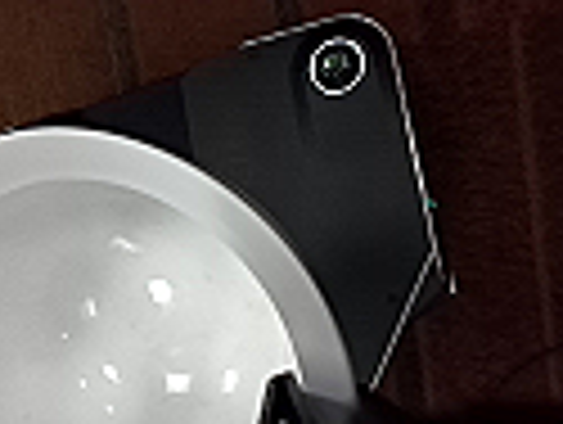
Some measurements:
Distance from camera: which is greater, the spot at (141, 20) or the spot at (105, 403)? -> The spot at (141, 20).
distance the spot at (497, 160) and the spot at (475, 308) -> About 227 mm.
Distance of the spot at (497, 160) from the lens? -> About 617 mm.
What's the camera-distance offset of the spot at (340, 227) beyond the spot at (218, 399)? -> About 270 mm.
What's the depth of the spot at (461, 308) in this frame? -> About 658 mm.
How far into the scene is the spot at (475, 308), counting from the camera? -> About 648 mm.
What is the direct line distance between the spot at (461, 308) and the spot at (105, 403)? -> About 619 mm.
